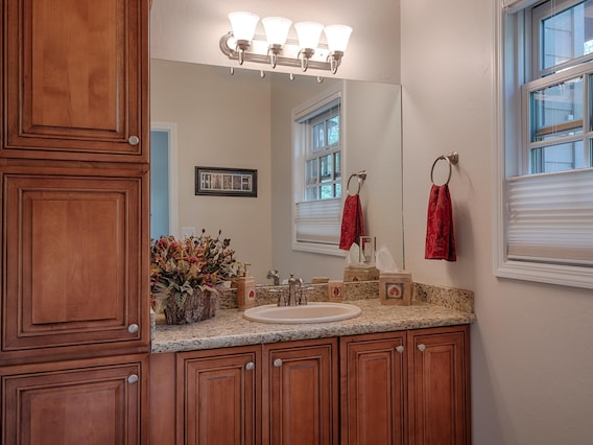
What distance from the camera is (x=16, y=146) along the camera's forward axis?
1.54 metres

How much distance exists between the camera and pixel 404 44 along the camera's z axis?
2.64m

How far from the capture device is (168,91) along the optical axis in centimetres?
225

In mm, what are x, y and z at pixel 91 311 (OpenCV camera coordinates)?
(-689, 300, 1608)

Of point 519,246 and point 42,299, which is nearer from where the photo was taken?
point 42,299

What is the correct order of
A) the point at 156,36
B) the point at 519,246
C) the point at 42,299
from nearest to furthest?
the point at 42,299, the point at 519,246, the point at 156,36

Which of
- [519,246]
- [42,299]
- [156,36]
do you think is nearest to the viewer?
[42,299]

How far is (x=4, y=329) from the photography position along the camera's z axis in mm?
1517

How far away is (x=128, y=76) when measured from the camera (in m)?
1.65

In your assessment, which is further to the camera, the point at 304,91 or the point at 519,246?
the point at 304,91

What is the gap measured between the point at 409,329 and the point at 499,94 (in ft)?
3.47

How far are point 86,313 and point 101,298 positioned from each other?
0.07 meters

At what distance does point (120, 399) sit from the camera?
164 cm

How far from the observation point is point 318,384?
1892 millimetres

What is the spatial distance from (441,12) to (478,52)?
1.29 feet

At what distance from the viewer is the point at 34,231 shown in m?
1.55

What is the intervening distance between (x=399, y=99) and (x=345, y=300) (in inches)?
46.1

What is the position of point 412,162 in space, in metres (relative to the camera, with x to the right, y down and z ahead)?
(0.63, -0.33, 2.56)

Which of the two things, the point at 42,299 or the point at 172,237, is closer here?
the point at 42,299

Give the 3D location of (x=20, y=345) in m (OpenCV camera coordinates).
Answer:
(-0.88, 0.39, 1.54)

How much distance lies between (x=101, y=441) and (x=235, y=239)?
1060 millimetres

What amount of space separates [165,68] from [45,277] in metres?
1.15

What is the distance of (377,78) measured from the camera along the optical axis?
2.63 m
